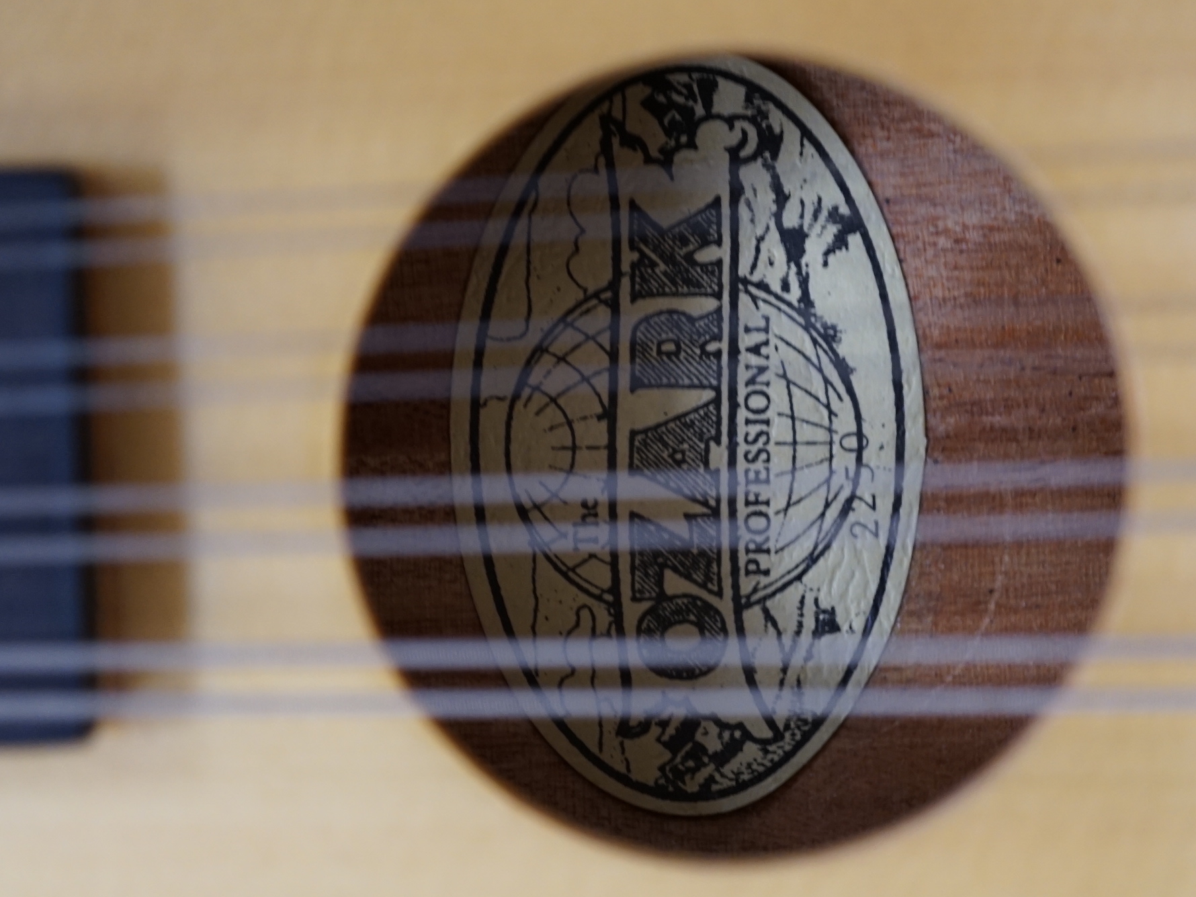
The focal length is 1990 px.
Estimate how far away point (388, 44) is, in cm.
12.2
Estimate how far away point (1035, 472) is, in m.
0.140
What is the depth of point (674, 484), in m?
0.148
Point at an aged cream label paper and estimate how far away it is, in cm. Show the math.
Position in the image: (688, 433)
Endpoints: (688, 64), (688, 814)
Size in the image = 814 - 64 = 750 px
True size ~ 5.5 cm
Depth = focal length * true size / size in the image = 1990 * 5.5 / 750 = 14.6 cm
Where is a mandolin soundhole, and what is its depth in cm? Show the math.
Position in the image: (966, 522)
Endpoints: (361, 576), (1123, 425)
Size in the image = sqrt((1123 - 361)**2 + (576 - 425)**2) = 777 px
True size ~ 5.5 cm
Depth = focal length * true size / size in the image = 1990 * 5.5 / 777 = 14.1 cm
